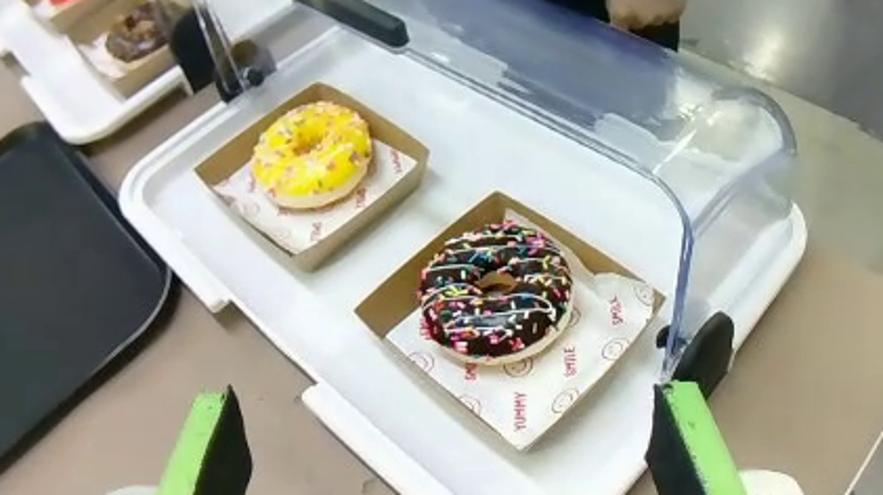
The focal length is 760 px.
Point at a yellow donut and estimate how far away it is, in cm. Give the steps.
Location: (315, 149)
Opposite edges: (273, 196), (356, 113)
Apparent span = √((356 - 273)² + (196 - 113)²) = 117 px
Physical span ≈ 9.0 cm
Depth = focal length × physical span / apparent span = 760 × 9.0 / 117 = 58.5 cm
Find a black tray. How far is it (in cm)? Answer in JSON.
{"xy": [17, 290], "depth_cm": 53.5}
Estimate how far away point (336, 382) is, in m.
0.45
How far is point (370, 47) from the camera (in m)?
0.69
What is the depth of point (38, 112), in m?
0.70
